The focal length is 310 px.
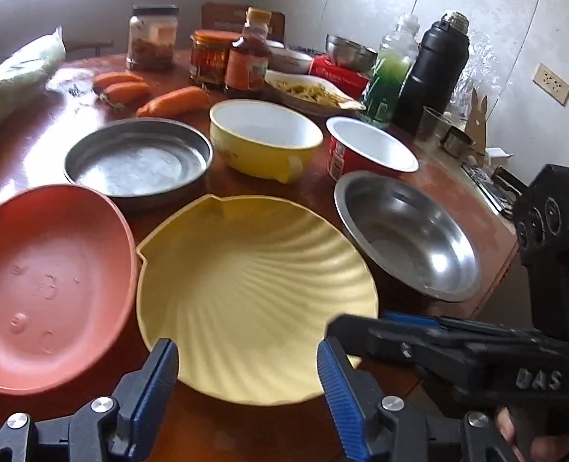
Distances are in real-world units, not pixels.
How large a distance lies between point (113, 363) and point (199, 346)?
49 millimetres

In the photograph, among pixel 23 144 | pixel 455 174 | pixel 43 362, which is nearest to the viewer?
pixel 43 362

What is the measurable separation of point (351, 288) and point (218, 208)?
0.11 metres

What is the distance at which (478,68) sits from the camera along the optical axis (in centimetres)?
56.1

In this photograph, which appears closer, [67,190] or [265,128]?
[67,190]

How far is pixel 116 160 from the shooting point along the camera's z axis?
0.851ft

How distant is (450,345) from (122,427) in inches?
4.64

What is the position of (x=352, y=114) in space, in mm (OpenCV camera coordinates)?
(131, -221, 543)

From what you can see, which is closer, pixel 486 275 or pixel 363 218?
pixel 363 218

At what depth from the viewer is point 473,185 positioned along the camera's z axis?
503mm

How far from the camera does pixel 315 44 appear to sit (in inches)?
45.96

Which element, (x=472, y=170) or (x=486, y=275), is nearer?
(x=486, y=275)

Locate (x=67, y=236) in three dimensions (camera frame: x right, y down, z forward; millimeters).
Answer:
(-150, 0, 175)

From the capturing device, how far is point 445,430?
2.43 inches

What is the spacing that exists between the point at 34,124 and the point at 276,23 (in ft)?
4.24

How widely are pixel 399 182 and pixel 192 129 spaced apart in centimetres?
21.1

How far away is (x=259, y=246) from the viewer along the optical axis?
220 millimetres

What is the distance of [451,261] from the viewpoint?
25.6cm

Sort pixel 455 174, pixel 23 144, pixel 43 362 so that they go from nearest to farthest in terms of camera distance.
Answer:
pixel 43 362 → pixel 23 144 → pixel 455 174

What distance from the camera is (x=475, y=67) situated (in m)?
0.56

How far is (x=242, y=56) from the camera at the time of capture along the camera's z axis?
0.40m

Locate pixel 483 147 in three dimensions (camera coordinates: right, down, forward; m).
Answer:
(0.482, -0.212, 0.607)

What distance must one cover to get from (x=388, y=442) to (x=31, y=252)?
0.743 ft
